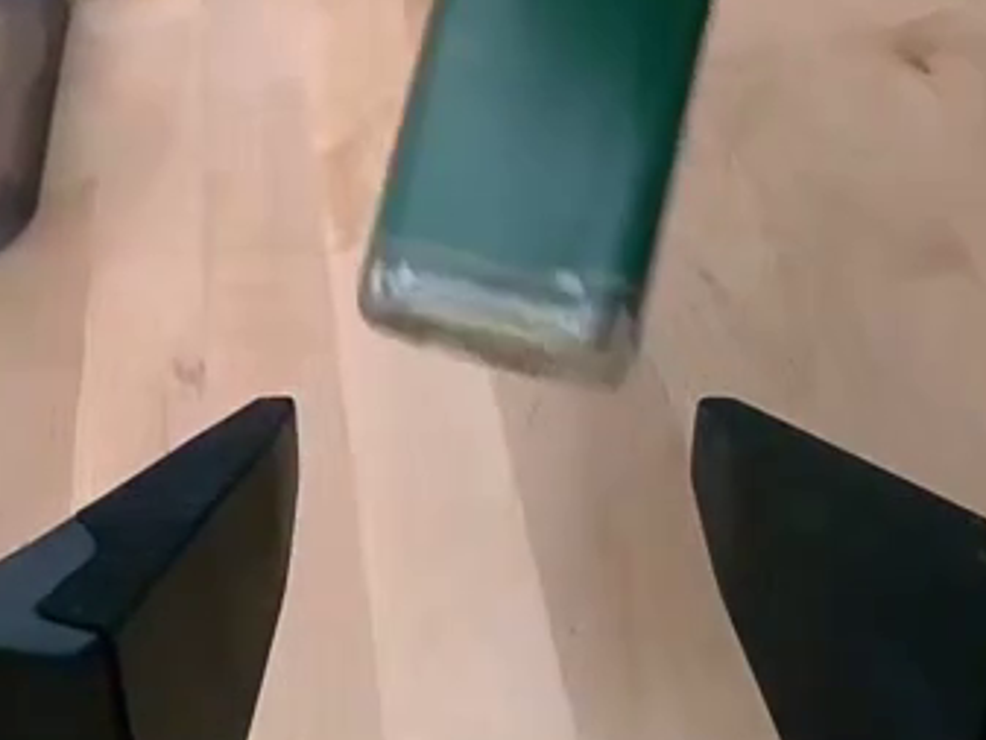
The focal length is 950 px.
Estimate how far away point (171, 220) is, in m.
0.37
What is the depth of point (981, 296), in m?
0.26
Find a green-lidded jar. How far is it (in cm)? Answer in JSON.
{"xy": [563, 42], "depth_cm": 14.0}
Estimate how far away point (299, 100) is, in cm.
38.7
